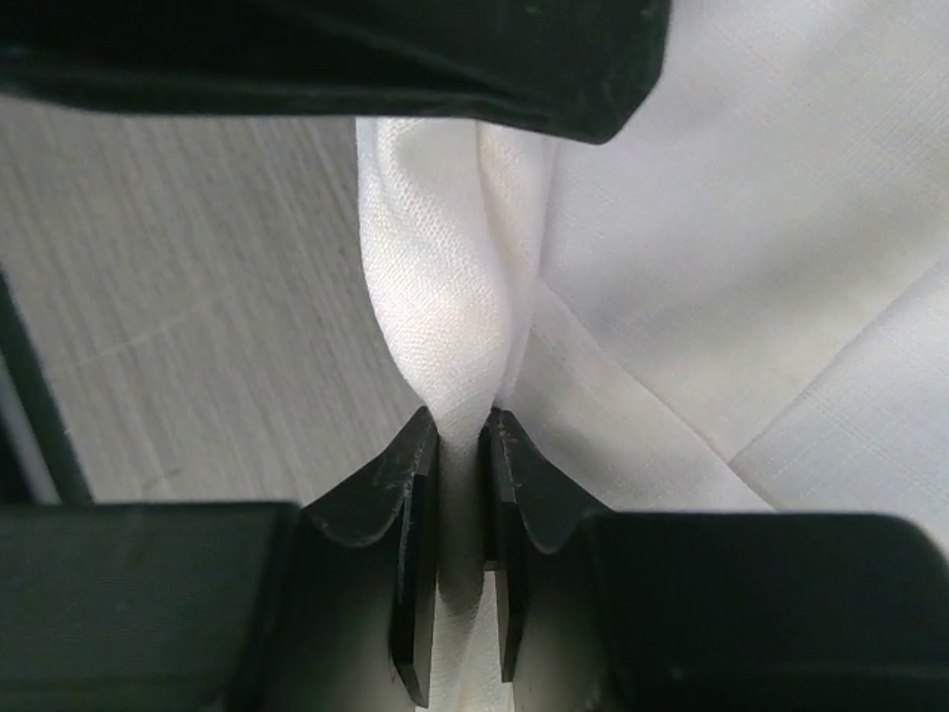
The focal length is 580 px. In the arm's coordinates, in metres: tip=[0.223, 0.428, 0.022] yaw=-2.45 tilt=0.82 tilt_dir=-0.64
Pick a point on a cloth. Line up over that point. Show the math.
Cloth: at (700, 300)
Where the gripper would land: (470, 422)
Gap right in the picture ≈ 0.057 m
Gap up in the picture ≈ 0.032 m
Picture right, in the arm's axes = (cos(yaw), sin(yaw)) = (cos(-2.45), sin(-2.45)) = (-0.770, -0.638)
Picture up, in the arm's axes = (-sin(yaw), cos(yaw)) = (0.638, -0.770)
Move = gap right × picture right + gap up × picture up = 0.057 × (-0.770, -0.638) + 0.032 × (0.638, -0.770) = (-0.023, -0.061) m
New position = tip + move = (0.223, 0.428) + (-0.023, -0.061) = (0.200, 0.367) m
Distance to move = √((-0.023)² + (-0.061)²) = 0.065 m
Lined up to begin with (within 0.02 m)? 0.065 ≥ 0.02, so no
